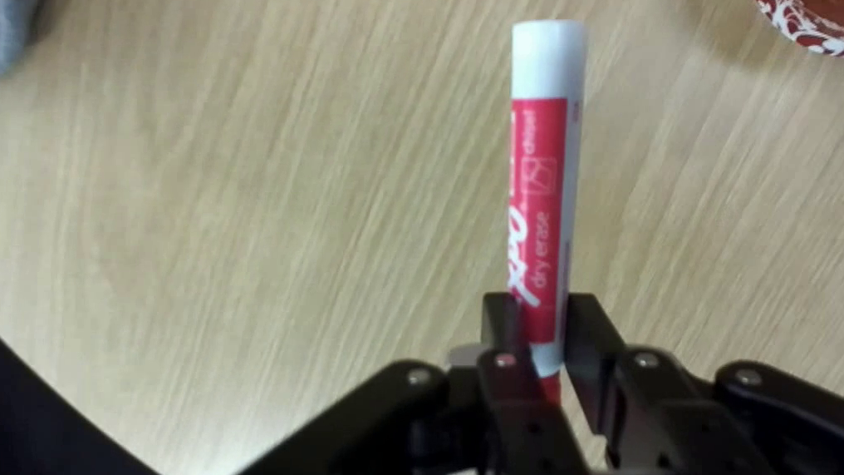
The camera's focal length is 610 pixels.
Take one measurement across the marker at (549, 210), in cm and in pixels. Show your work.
Real size ≈ 1.6 cm
Edges: (508, 210), (574, 211)
Size in pixels = √((574 − 508)² + (211 − 210)²) = 66 px
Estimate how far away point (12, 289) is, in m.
0.33
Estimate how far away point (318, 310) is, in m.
0.30
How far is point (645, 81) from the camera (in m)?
0.24
